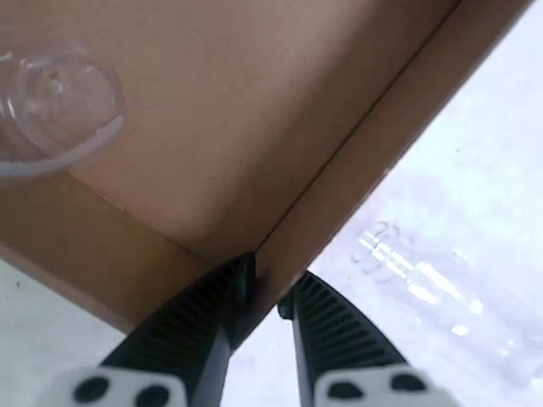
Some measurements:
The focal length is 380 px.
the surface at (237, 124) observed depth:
13.5 centimetres.
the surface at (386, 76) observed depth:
13.0 centimetres.
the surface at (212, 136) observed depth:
13.5 centimetres.
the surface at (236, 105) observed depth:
13.3 centimetres.
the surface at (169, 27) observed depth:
12.7 centimetres.
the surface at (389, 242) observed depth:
15.0 centimetres.
